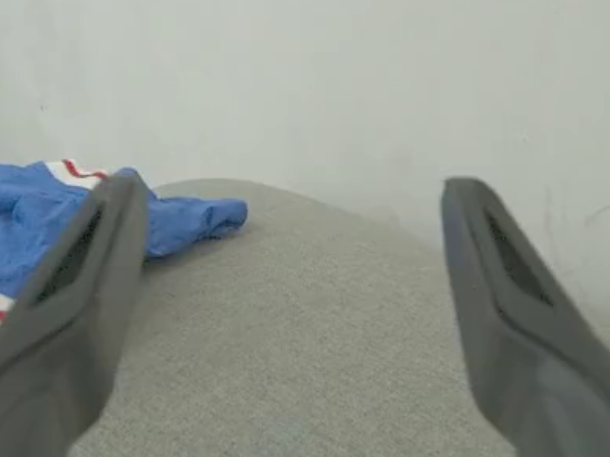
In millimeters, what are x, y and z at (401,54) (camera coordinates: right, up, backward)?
(82, 151, -654)

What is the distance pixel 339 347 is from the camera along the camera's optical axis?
1.340ft

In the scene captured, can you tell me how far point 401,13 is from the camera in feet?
2.09

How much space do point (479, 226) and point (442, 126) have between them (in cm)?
56.5

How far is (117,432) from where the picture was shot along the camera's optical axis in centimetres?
35.8

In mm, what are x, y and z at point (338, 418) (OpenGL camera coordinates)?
(15, -85, -358)

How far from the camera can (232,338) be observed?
1.380ft

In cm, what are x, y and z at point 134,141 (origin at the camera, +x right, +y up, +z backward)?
(-22.8, 11.9, -103.0)

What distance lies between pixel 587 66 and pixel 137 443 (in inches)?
15.33

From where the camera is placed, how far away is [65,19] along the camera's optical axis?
1046mm

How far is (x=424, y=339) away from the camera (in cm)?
41.6

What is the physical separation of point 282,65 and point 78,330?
0.70 metres

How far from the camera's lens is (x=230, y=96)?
845 millimetres

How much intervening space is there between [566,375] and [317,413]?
0.29 m

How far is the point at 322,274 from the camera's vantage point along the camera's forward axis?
48.8 centimetres

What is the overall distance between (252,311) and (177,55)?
1.715ft

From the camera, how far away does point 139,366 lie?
1.324ft
